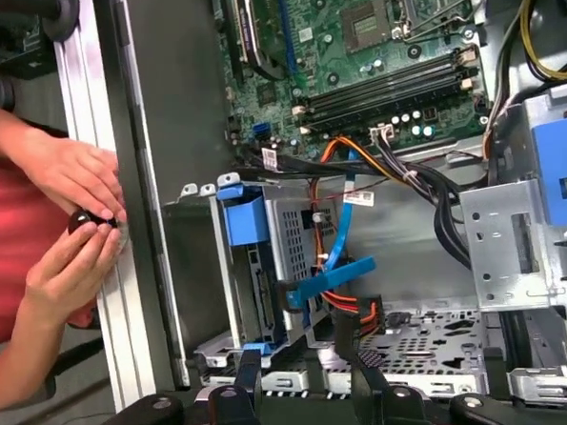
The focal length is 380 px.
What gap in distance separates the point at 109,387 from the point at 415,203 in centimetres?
142.2

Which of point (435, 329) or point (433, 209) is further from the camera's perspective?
point (433, 209)

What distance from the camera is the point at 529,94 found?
30.3 cm

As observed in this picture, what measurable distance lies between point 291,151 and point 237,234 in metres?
0.16

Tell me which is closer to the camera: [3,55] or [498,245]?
[498,245]

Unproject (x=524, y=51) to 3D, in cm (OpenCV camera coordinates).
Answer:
(17.8, -11.8, 27.8)

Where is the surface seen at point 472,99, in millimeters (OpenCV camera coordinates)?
(157, -94, 314)

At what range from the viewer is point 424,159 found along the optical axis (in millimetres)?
339

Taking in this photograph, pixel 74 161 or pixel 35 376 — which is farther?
pixel 35 376

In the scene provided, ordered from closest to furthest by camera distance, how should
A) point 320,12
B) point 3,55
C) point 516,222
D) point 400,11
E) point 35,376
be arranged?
point 516,222 → point 400,11 → point 320,12 → point 35,376 → point 3,55

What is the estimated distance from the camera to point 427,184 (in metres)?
0.28

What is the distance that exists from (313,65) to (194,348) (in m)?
0.28

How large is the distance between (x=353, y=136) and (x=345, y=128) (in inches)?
0.80

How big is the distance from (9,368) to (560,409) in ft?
2.32

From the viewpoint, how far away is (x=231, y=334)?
1.015ft

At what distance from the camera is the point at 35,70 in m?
1.83

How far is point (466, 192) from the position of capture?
7.35 inches

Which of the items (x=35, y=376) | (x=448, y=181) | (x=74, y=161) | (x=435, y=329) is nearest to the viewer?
(x=448, y=181)

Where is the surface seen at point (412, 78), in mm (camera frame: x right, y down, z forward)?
(111, -116, 327)

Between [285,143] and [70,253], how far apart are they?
307 millimetres

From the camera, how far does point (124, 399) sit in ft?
1.76

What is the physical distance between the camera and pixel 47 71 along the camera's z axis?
72.43 inches

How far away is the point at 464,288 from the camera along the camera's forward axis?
1.104ft
